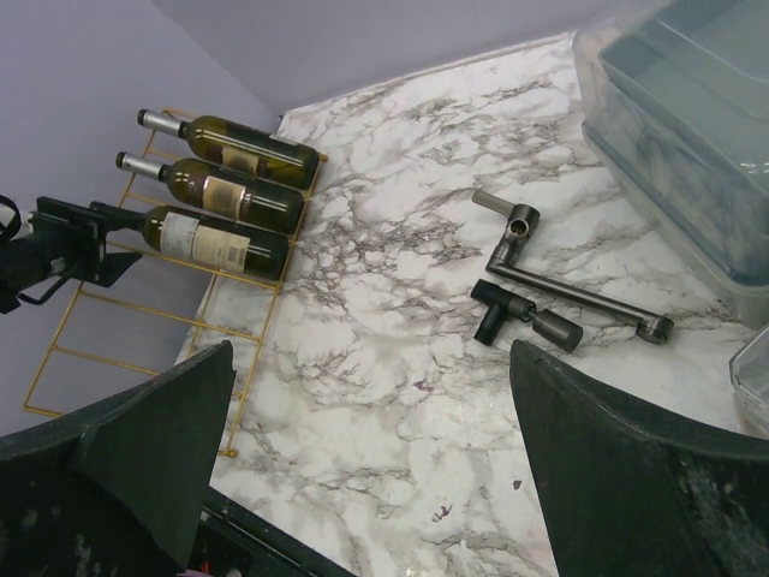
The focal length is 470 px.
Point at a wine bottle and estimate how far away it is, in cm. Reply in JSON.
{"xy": [180, 233], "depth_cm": 68.8}
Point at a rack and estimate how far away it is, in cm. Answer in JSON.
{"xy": [270, 289], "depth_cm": 76.9}
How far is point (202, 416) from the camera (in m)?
0.124
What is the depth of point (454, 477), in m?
0.473
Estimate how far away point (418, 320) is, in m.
0.577
